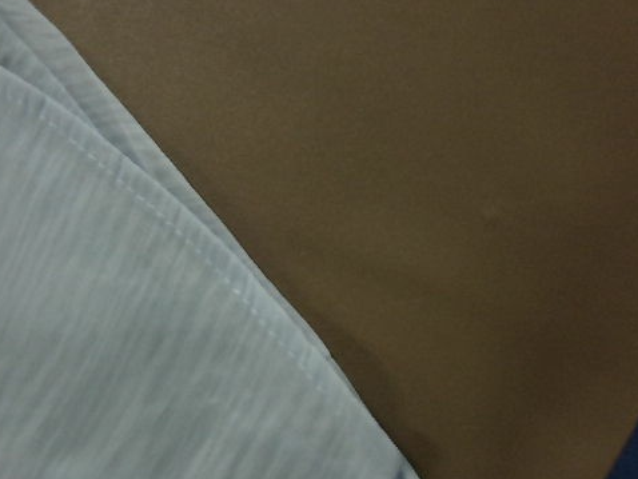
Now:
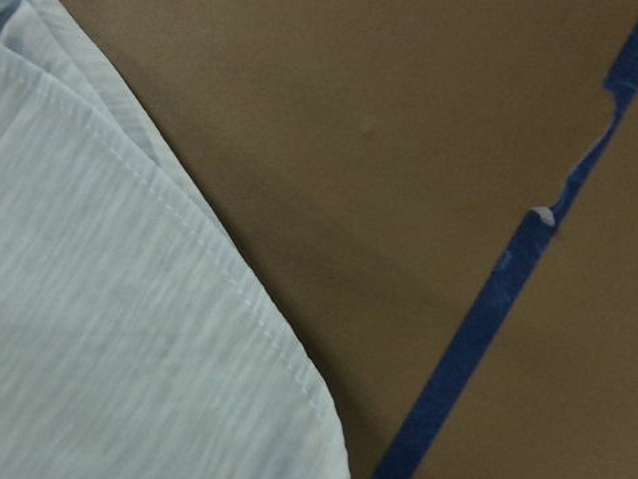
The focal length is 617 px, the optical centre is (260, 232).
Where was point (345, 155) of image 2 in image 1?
[461, 243]
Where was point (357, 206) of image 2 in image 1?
[477, 306]
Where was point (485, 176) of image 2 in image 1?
[637, 274]
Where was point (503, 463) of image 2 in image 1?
out of view
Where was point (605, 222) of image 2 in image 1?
out of view
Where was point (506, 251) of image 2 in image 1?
out of view
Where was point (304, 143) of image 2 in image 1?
[411, 228]
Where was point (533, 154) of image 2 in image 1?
out of view
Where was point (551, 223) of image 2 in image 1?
out of view
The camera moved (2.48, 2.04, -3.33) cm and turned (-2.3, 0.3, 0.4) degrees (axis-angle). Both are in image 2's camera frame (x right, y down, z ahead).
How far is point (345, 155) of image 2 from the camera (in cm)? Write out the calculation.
Same point in image 1: (461, 243)
Lens distortion: small
Corrected for the turn = (461, 243) rotated by (2.3, -0.3, -0.4) degrees = (457, 217)
Disparity in x = 457 - 345 = 112 px
Pixels from centre = 457 - 260 = 197 px
Depth = (focal length * move right - pixels from centre * move ahead) / disparity = (617 * 2.48 - 197 * (-3.33)) / 112 = (1530.16 - (-656.01)) / 112 = 2186.17 / 112 = 19.5 cm
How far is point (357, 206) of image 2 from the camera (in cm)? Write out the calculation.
Same point in image 1: (477, 306)
Lens distortion: small
Corrected for the turn = (477, 306) rotated by (2.3, -0.3, -0.4) degrees = (473, 279)
Disparity in x = 473 - 357 = 116 px
Pixels from centre = 473 - 260 = 213 px
Depth = (focal length * move right - pixels from centre * move ahead) / disparity = (617 * 2.48 - 213 * (-3.33)) / 116 = (1530.16 - (-709.29)) / 116 = 2239.45 / 116 = 19.3 cm
